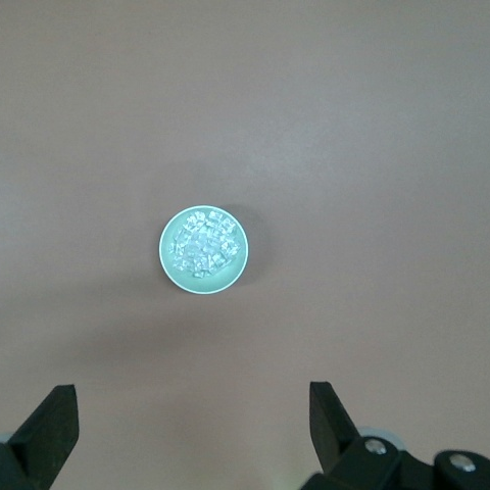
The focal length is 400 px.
Seen from the camera, the bowl at pixel (173, 268) lies at a depth of 61.7 cm.
For the bowl at pixel (173, 268), the width is 13.6 cm.
